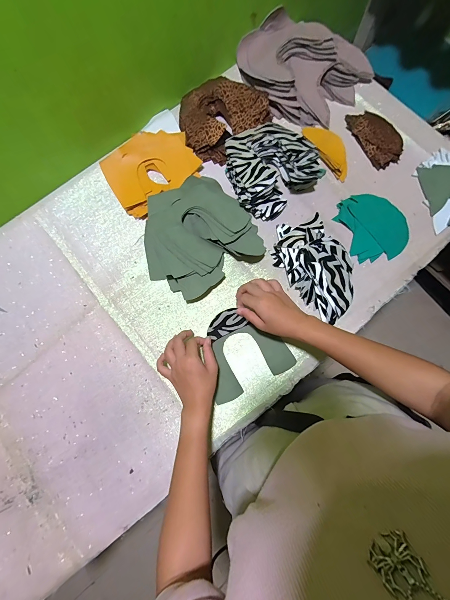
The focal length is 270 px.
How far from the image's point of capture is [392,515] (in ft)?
0.616

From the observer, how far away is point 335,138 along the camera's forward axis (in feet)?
1.905

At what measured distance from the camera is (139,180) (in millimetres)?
566

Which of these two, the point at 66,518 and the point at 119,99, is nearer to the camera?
the point at 66,518

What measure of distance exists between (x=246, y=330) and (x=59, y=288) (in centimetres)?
37.8

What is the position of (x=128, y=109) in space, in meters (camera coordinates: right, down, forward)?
(-0.208, -0.410, 0.586)

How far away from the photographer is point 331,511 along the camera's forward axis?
0.204 metres

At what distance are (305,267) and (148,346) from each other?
1.071ft

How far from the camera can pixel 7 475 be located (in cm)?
46.5

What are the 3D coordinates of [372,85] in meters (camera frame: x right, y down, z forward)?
(0.324, -0.472, 0.599)

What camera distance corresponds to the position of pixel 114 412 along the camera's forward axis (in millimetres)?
484

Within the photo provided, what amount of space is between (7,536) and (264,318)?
1.780 feet

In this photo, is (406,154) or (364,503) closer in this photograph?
(364,503)

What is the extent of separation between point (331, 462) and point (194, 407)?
0.712 ft

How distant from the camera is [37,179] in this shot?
56.6 cm

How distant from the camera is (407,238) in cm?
54.0

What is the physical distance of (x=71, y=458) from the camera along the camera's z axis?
1.541 feet

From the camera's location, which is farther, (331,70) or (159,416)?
(331,70)

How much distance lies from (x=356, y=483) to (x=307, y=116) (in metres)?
0.665

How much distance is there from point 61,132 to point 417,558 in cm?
76.4

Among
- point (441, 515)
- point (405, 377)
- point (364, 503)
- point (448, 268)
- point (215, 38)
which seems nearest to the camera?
point (441, 515)

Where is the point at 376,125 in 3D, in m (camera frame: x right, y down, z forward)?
(0.322, -0.370, 0.576)

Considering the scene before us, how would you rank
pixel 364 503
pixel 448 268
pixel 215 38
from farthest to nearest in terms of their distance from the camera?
pixel 448 268 → pixel 215 38 → pixel 364 503
